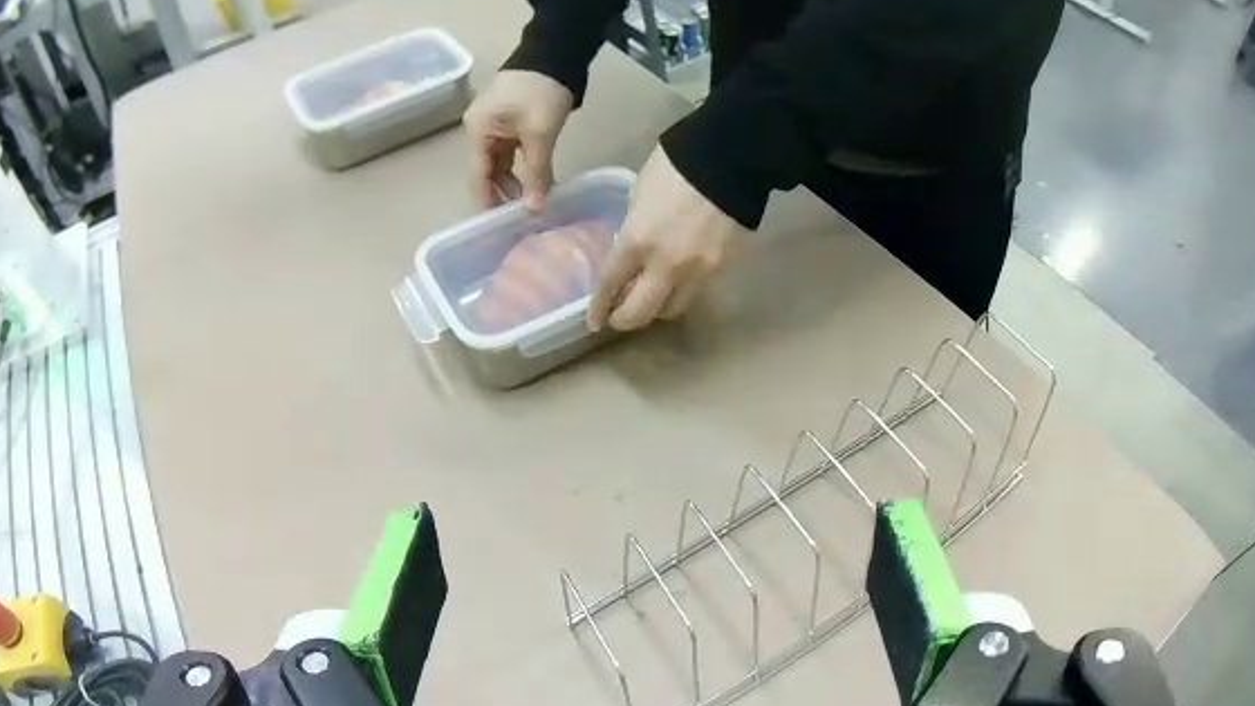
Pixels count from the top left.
Prompt: A person stands in front of the camera, facing it. Which of their hands, right or left, is farther from the container at column 404, row 110?
Response: Left

Prompt: Would a small pan to the left move the container at column 404, row 110 closer to the edge of the picture?
Response: No

